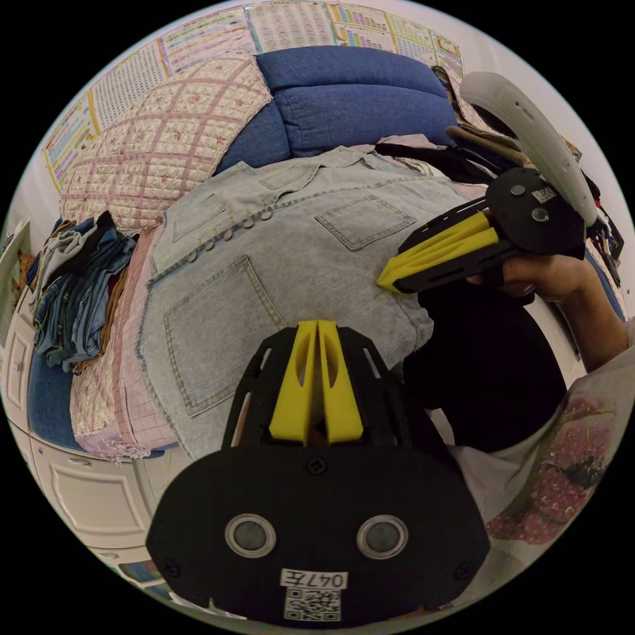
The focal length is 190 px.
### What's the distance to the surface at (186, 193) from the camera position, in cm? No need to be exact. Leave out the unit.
58

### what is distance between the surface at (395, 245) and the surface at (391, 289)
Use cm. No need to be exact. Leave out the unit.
11

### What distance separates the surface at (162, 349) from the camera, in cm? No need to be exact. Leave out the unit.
29

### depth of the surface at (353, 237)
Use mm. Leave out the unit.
335

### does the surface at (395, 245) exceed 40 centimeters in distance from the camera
nope

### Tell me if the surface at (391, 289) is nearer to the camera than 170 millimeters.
nope

